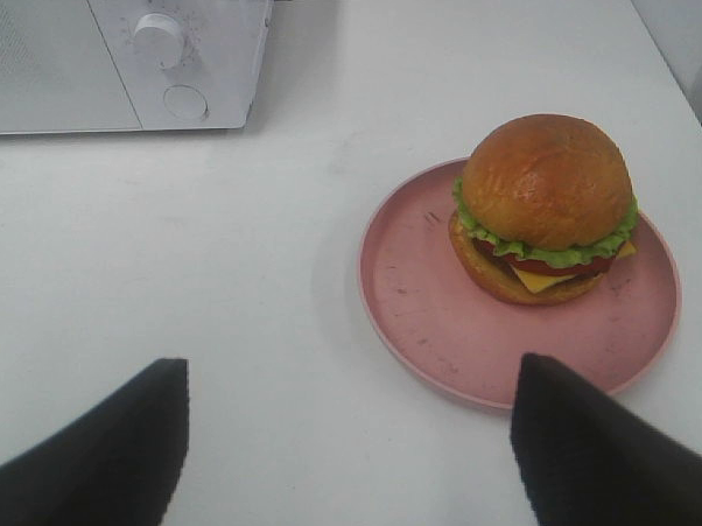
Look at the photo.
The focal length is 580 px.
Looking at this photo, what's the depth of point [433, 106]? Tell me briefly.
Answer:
Point [433, 106] sits about 53.7 cm away.
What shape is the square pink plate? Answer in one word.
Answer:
Round
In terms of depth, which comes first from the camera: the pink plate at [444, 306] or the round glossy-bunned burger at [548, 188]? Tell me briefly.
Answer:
The round glossy-bunned burger sits closer.
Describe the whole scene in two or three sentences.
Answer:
A burger with lettuce, tomato and cheese sits on a pink plate on a pale, smooth surface. Part of a light grey box-like object with a round knob shows at the top left. Two dark gripper fingers reach in from the bottom edge.
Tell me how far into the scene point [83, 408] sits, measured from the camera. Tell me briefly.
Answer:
36.7 cm.
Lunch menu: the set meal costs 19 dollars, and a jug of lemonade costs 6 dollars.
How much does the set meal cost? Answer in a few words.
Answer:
19 dollars
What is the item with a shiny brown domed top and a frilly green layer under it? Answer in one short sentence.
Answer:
It is a burger.
